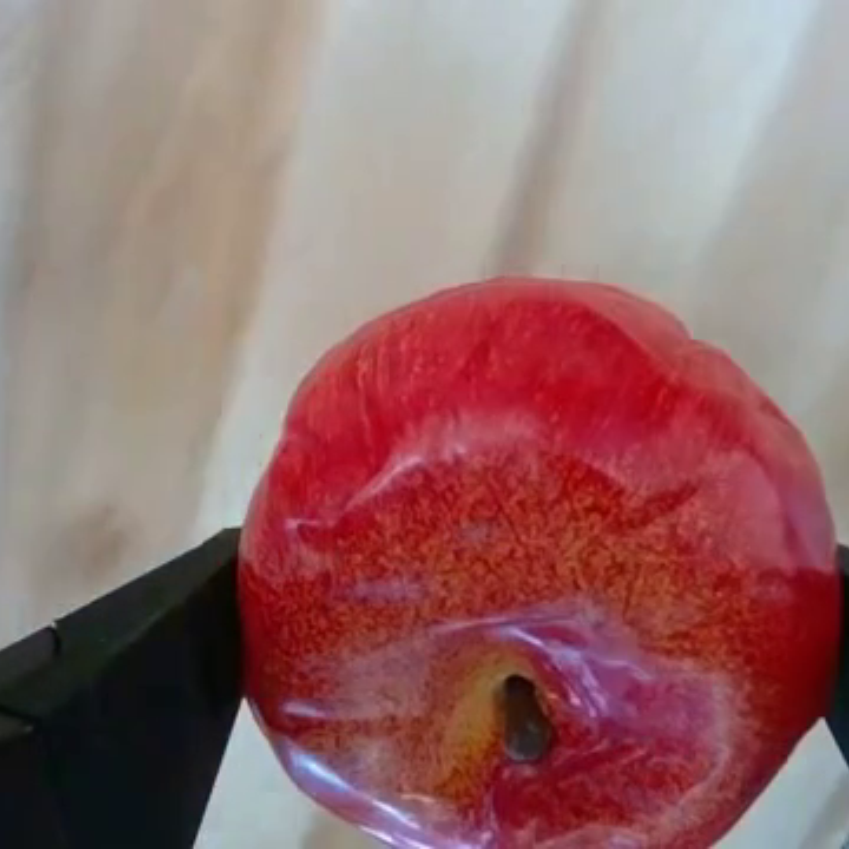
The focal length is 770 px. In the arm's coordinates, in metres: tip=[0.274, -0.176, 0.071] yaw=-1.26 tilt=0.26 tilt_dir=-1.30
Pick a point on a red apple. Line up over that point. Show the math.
Red apple: at (536, 567)
Where the gripper would land: (525, 564)
Gap right in the image ≈ -0.008 m
Gap up in the image ≈ 0.016 m
Image right, in the arm's axes = (cos(yaw), sin(yaw)) = (cos(-1.26), sin(-1.26)) = (0.306, -0.952)
Image up, in the arm's axes = (-sin(yaw), cos(yaw)) = (0.952, 0.306)
Move = gap right × image right + gap up × image up = -0.008 × (0.306, -0.952) + 0.016 × (0.952, 0.306) = (0.013, 0.013) m
New position = tip + move = (0.274, -0.176) + (0.013, 0.013) = (0.287, -0.163) m
Length of the move = √(0.013² + 0.013²) = 0.018 m
Lined up to begin with (within 0.02 m)? 0.018 < 0.02, so yes
